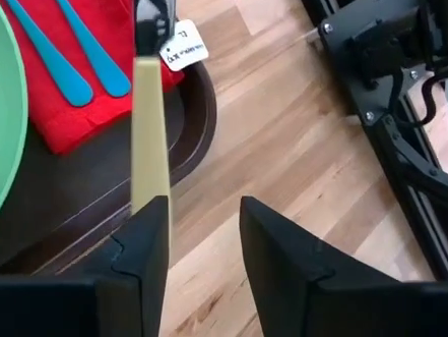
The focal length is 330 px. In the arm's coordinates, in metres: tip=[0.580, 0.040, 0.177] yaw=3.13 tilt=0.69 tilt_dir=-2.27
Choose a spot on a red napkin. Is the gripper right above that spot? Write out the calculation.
Red napkin: at (67, 123)
Going straight down, the gripper lands at: (97, 214)
Error right in the image ~ -0.026 m
Error up in the image ~ 0.064 m
Image right, in the arm's axes = (cos(yaw), sin(yaw)) = (cos(3.13), sin(3.13)) = (-1.000, 0.012)
Image up, in the arm's axes = (-sin(yaw), cos(yaw)) = (-0.012, -1.000)
Move = error right * image right + error up * image up = -0.026 * (-1.000, 0.012) + 0.064 * (-0.012, -1.000) = (0.025, -0.064) m
Goal = tip + move = (0.580, 0.040) + (0.025, -0.064) = (0.605, -0.024) m
Length of the move = sqrt(0.025**2 + (-0.064)**2) = 0.069 m
Lined up (within 0.02 m)? 0.069 >= 0.02, so no
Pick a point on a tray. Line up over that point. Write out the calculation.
Tray: at (65, 209)
Going straight down, the gripper lands at: (97, 214)
Error right in the image ~ -0.021 m
Error up in the image ~ 0.004 m
Image right, in the arm's axes = (cos(yaw), sin(yaw)) = (cos(3.13), sin(3.13)) = (-1.000, 0.012)
Image up, in the arm's axes = (-sin(yaw), cos(yaw)) = (-0.012, -1.000)
Move = error right * image right + error up * image up = -0.021 * (-1.000, 0.012) + 0.004 * (-0.012, -1.000) = (0.021, -0.004) m
Goal = tip + move = (0.580, 0.040) + (0.021, -0.004) = (0.601, 0.036) m
Length of the move = sqrt(0.021**2 + (-0.004)**2) = 0.021 m
Lined up to begin with (within 0.02 m)? 0.021 >= 0.02, so no
